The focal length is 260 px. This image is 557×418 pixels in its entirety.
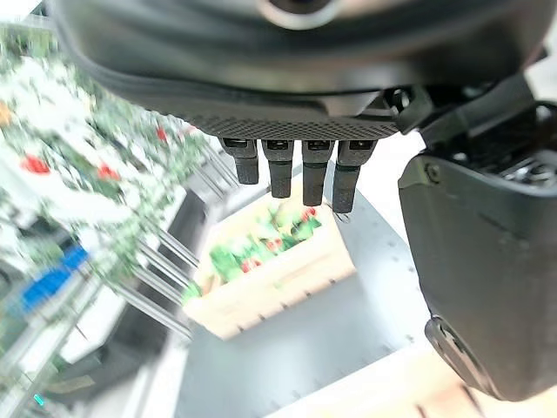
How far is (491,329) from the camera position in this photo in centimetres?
8.9

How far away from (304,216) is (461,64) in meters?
0.746

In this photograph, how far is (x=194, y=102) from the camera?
6.3 centimetres

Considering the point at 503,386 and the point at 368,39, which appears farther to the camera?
the point at 503,386

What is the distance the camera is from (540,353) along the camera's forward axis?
7.8cm

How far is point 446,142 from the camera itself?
6.3cm

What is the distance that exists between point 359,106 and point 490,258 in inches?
2.10

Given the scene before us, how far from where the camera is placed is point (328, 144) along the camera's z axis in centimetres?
11.6

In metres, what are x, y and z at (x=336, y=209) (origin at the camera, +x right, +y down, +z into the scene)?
(0.030, -0.006, 0.177)

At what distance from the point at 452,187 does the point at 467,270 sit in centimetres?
3.4

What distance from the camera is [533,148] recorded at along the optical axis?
0.185 feet

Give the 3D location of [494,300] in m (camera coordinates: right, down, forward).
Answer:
(0.061, 0.024, 0.080)

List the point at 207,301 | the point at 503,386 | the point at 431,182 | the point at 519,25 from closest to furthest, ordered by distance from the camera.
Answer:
1. the point at 519,25
2. the point at 431,182
3. the point at 503,386
4. the point at 207,301

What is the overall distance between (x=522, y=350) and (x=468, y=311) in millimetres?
17

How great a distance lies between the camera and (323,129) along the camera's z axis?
2.98 inches

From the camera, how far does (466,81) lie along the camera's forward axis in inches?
2.08

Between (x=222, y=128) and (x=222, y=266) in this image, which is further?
(x=222, y=266)

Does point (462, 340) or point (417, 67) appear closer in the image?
point (417, 67)

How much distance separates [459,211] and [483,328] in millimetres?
52

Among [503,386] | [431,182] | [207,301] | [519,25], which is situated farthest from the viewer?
[207,301]

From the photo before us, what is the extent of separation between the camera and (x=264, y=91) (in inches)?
2.32

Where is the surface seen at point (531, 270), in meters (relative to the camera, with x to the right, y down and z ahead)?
(0.059, 0.013, 0.065)
